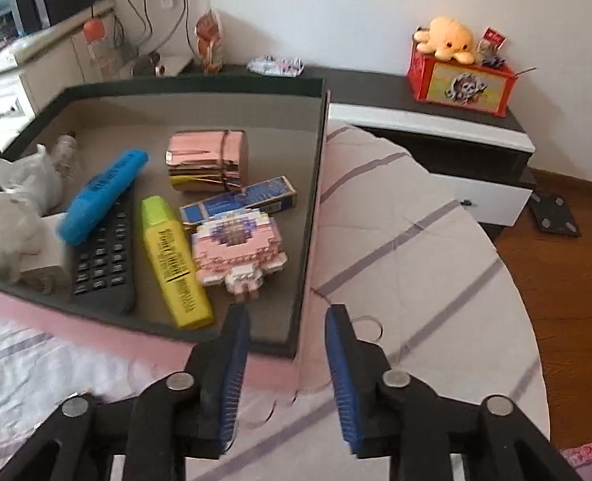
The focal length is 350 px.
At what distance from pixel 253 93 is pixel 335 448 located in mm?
278

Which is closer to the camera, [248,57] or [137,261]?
[137,261]

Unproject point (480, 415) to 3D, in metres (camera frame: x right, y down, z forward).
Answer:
(0.043, 0.041, 0.066)

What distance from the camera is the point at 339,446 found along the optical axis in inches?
5.91

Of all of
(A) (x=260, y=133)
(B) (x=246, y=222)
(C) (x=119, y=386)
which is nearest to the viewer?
(C) (x=119, y=386)

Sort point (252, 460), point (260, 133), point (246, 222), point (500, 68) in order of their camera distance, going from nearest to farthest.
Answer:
1. point (252, 460)
2. point (246, 222)
3. point (260, 133)
4. point (500, 68)

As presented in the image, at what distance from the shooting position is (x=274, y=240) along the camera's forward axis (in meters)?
0.199

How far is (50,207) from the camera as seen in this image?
0.781ft

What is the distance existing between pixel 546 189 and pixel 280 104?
5.150 feet

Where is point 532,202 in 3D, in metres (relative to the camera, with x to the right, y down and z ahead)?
(1.020, -0.152, 1.259)

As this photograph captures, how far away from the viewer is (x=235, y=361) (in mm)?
91

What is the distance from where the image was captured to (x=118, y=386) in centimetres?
16.7

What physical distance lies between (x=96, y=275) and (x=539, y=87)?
4.943 feet

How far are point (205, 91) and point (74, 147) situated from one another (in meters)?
0.138

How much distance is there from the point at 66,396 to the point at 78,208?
0.124m

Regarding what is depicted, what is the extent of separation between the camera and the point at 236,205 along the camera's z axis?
0.230 meters

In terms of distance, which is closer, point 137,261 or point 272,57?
point 137,261

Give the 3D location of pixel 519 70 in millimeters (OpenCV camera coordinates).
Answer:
(850, -626, 1009)

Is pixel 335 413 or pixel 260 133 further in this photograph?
pixel 260 133

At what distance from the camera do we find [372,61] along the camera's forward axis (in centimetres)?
110.9

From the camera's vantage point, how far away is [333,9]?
97.8cm

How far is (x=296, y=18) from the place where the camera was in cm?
101.6

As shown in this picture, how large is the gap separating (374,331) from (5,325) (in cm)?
25.1
